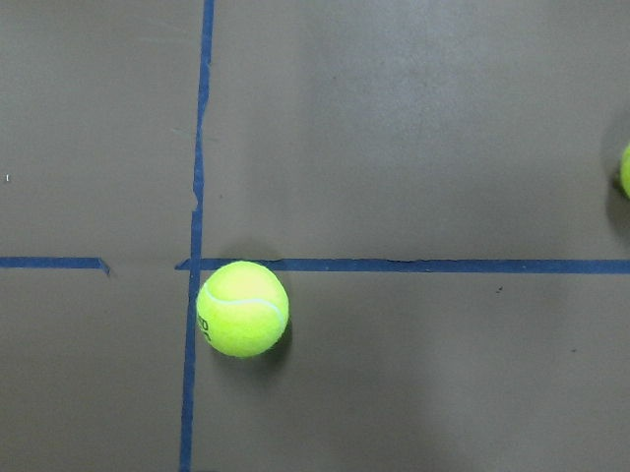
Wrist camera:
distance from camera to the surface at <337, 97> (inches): 14.9
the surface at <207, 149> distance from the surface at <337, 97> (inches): 4.7
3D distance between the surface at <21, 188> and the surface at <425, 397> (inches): 15.9
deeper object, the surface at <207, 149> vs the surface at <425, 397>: surface at <207, 149>
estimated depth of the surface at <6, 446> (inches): 15.8
